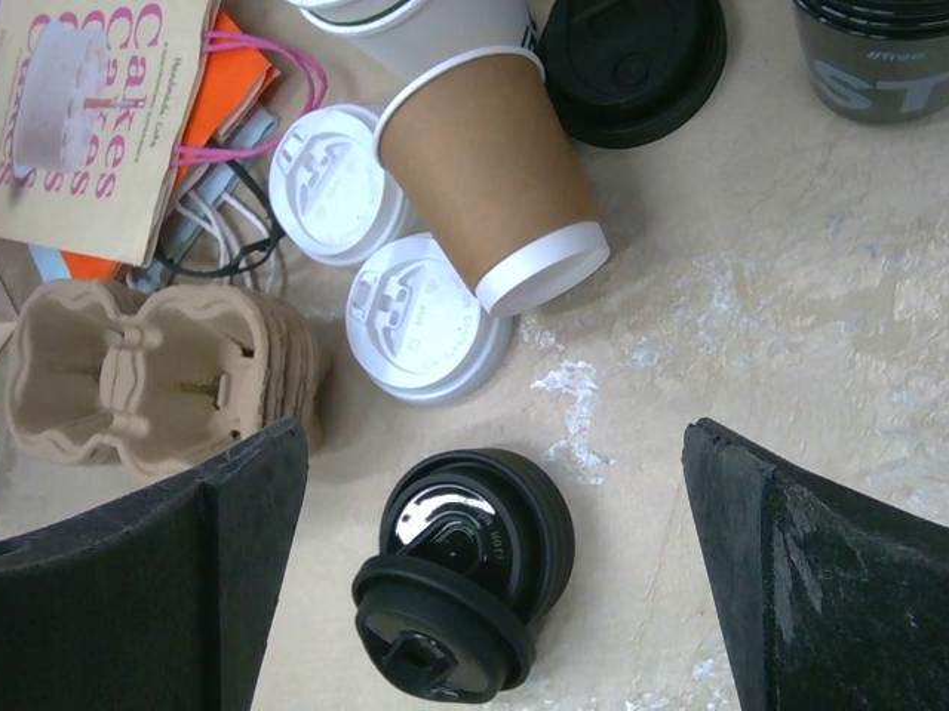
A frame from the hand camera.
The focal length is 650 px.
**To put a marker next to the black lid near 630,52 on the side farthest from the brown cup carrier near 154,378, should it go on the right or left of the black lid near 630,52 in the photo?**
right

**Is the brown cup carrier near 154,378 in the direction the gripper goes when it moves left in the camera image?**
yes

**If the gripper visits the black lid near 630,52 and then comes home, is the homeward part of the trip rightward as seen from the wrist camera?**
no

